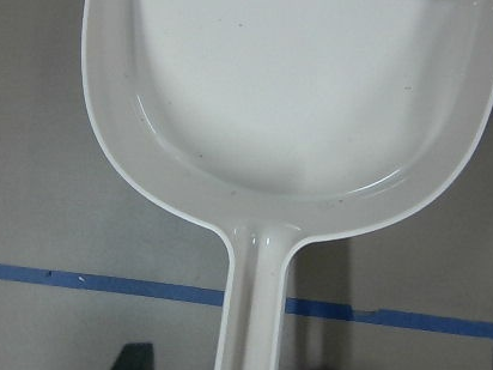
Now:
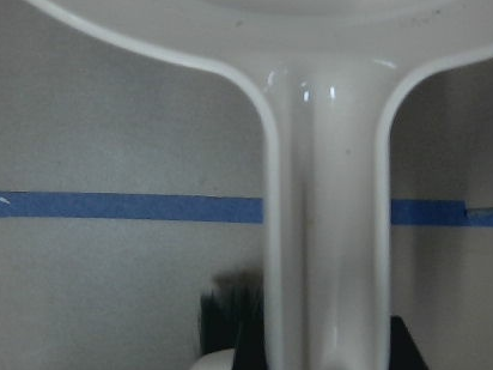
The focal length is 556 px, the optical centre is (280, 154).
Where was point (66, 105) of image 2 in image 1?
[125, 227]
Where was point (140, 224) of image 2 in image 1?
[158, 301]
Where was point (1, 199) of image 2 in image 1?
[80, 278]
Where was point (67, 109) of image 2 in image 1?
[125, 229]
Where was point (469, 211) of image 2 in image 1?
[354, 311]
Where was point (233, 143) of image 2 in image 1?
[217, 257]
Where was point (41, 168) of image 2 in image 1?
[105, 262]
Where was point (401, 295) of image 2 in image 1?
[310, 362]
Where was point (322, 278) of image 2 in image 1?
[243, 334]
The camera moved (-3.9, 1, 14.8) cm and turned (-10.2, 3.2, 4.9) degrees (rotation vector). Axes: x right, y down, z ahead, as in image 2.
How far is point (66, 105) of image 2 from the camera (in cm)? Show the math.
Same point in image 1: (125, 227)
Lens distortion: small
Corrected for the turn = (125, 227) rotated by (10.2, -3.2, -4.9) degrees = (95, 142)
Parallax in y = 142 - 105 = 37 px
Pixels from centre = 142 - 154 = -12 px
Depth = (focal length * move down - pixels from centre * move ahead) / parallax = (556 * 1 - (-12) * 14.8) / 37 = (556 - (-177.6)) / 37 = 733.6 / 37 = 19.8 cm
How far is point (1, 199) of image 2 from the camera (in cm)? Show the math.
Same point in image 1: (80, 278)
Lens distortion: small
Corrected for the turn = (80, 278) rotated by (10.2, -3.2, -4.9) degrees = (57, 196)
Parallax in x = 57 - 1 = 56 px
Pixels from centre = 57 - 280 = -223 px
Depth = (focal length * move right - pixels from centre * move ahead) / parallax = (556 * (-3.9) - (-223) * 14.8) / 56 = (-2168.4 - (-3300.4)) / 56 = 1132 / 56 = 20.2 cm
